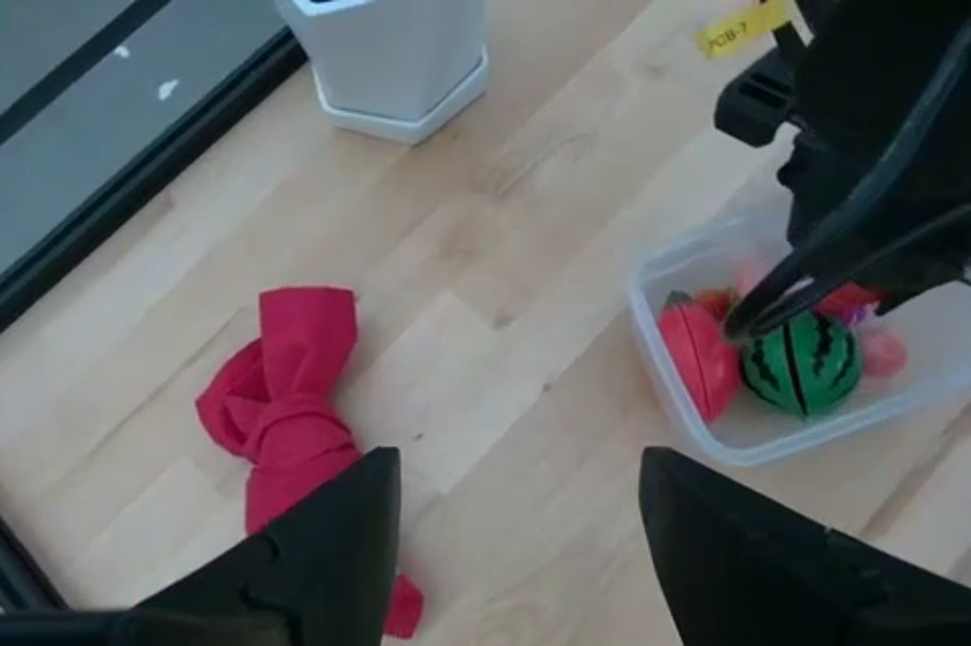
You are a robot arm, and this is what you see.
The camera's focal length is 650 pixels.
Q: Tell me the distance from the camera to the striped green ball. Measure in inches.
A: 13.4 inches
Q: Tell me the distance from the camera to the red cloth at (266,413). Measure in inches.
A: 14.3 inches
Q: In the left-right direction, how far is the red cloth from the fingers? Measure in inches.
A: 4.8 inches left
